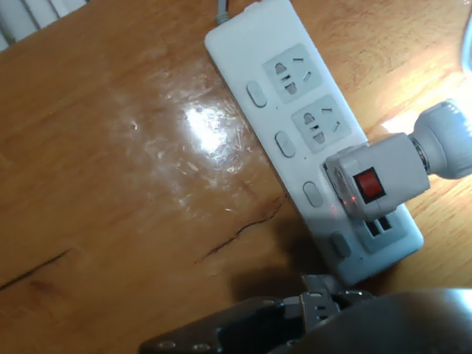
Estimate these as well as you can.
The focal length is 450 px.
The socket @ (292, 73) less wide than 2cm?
No

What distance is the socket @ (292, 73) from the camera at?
33.0cm

